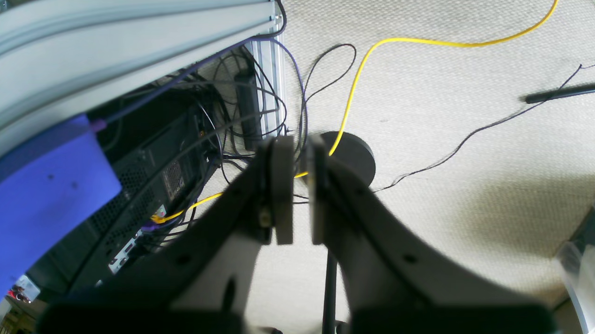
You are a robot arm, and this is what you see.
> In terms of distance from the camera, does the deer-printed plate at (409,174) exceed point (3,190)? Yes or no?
The camera can't see the deer-printed plate from here.
> Where along the depth axis is point (492,89), counting from the camera? Answer in a sentence.
I'd estimate 59.9 cm.
